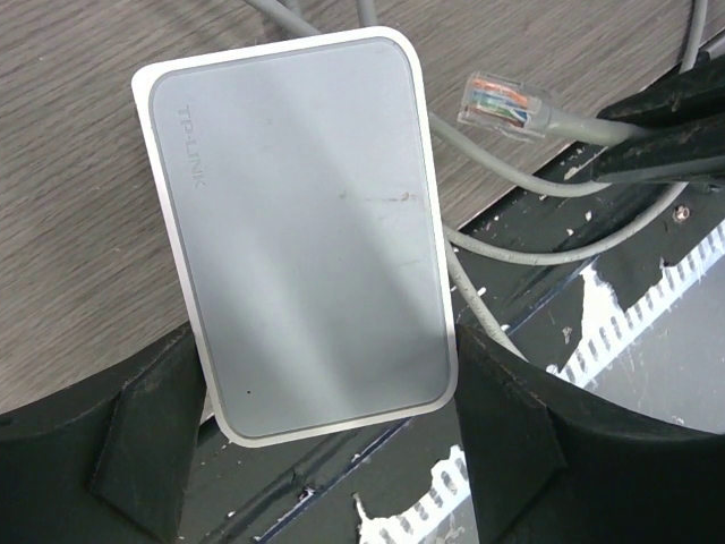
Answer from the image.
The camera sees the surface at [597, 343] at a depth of 30.6 cm.
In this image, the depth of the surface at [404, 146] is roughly 12.3 cm.
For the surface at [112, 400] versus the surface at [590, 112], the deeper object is the surface at [590, 112].
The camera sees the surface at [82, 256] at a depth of 18.6 cm.
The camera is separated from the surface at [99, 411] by 7.7 cm.
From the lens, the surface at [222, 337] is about 12.6 cm away.
